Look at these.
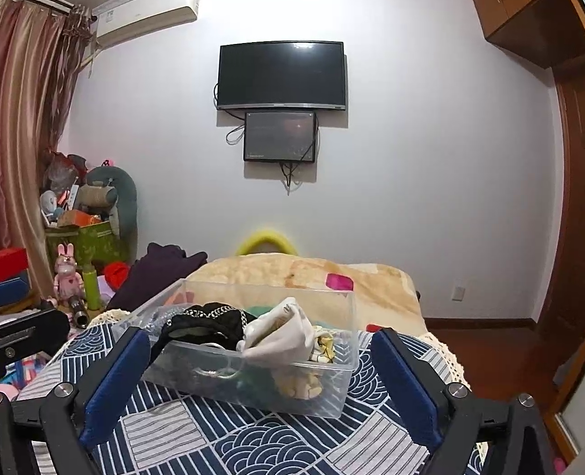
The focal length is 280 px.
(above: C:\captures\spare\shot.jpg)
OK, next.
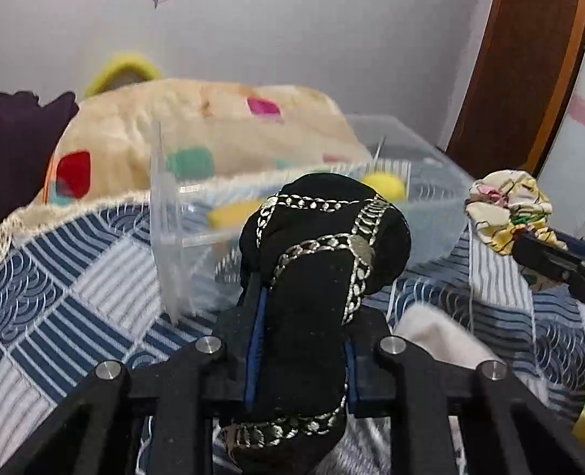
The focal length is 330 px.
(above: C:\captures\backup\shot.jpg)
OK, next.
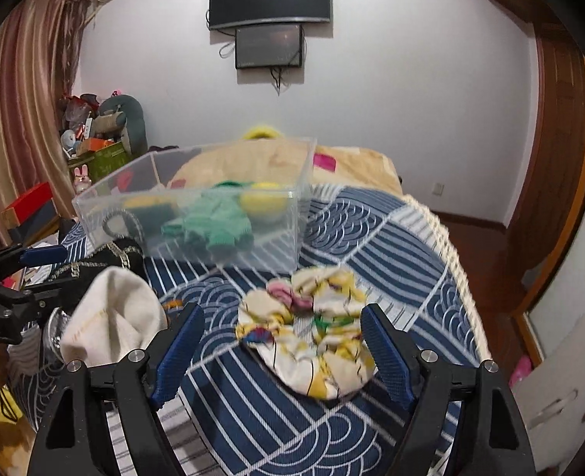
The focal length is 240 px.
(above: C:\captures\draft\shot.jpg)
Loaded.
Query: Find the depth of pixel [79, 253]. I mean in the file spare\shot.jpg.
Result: Depth: 1.277 m.
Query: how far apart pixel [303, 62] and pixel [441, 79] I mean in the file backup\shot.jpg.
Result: About 1.074 m apart.
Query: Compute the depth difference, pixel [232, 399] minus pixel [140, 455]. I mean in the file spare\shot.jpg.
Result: Around 0.079 m deeper.
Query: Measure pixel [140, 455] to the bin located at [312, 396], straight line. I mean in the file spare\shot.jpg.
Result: 0.173 m
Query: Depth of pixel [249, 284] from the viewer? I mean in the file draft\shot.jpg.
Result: Pixel [249, 284] sits about 0.182 m away.
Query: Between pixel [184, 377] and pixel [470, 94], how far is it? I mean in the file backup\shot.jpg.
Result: They're about 2.509 m apart.
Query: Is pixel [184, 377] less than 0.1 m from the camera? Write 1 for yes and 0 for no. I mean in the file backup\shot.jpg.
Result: 1
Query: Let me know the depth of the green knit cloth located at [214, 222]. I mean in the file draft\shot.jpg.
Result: Depth: 0.171 m.
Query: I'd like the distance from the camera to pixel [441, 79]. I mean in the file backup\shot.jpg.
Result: It's roughly 1.940 m from the lens.
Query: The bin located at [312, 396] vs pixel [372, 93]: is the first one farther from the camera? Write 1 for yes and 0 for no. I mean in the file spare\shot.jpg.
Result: 0
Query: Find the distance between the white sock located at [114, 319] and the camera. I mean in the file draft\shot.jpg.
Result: Roughly 0.108 m.
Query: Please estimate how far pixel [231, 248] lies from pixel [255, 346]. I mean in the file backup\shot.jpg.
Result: Looks like 0.104 m.
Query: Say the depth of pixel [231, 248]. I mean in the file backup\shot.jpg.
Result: It's about 0.186 m away.
